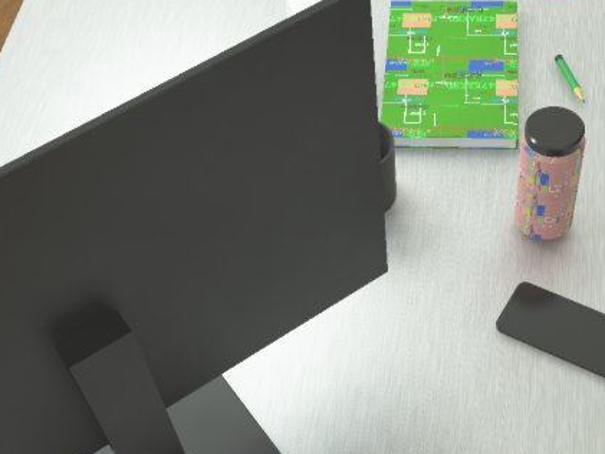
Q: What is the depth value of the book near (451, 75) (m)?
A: 1.344 metres
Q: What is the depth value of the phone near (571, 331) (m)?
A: 1.113 metres
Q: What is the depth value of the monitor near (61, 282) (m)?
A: 0.799 metres
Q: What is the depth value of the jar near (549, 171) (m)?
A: 1.104 metres
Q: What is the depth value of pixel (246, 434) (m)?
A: 1.075 metres
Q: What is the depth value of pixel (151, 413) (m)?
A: 0.929 metres
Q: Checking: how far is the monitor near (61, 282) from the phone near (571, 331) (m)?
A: 0.558 metres
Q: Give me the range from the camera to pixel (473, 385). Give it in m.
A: 1.094 metres
